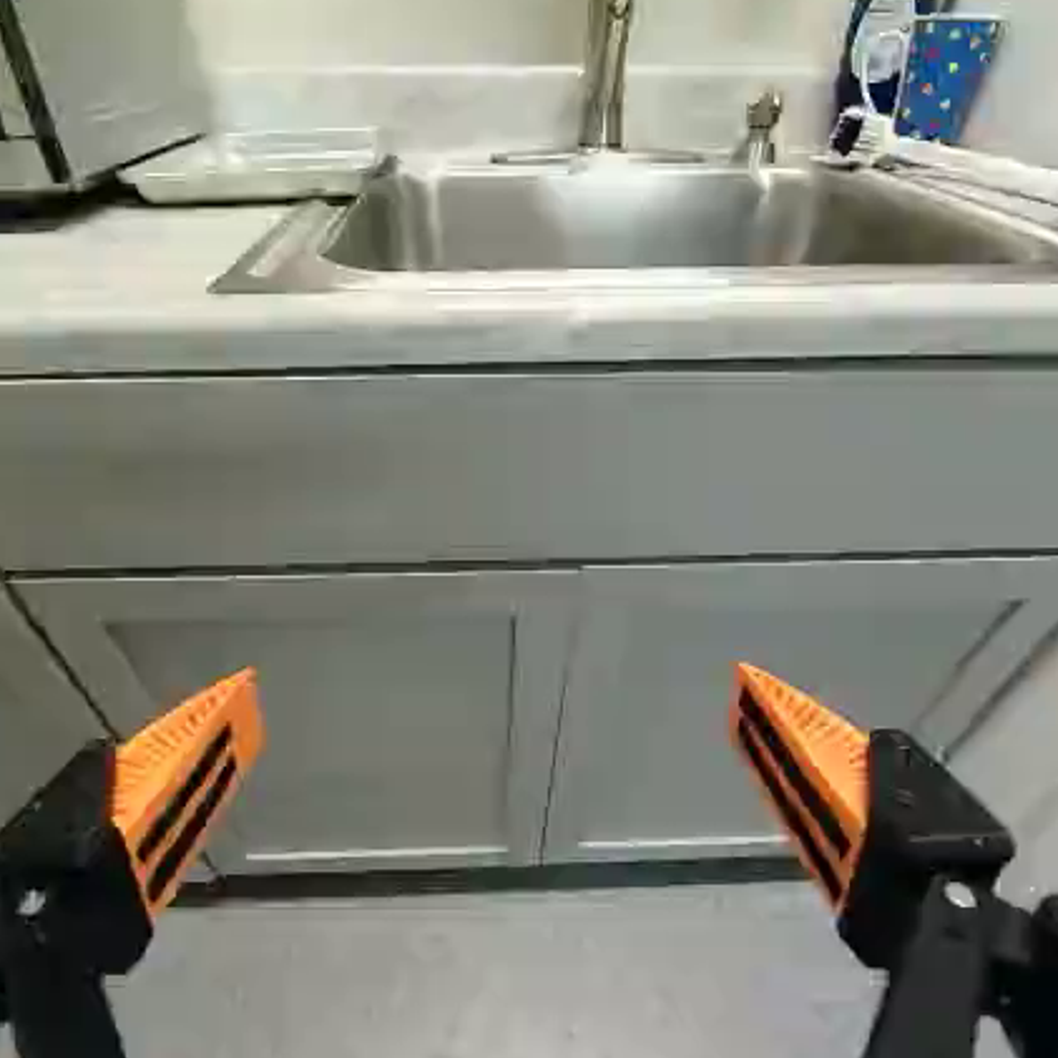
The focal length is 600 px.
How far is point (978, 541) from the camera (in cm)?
47.1
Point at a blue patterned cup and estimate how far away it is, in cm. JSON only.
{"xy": [951, 46], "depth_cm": 61.4}
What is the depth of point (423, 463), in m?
0.405
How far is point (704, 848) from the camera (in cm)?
79.0
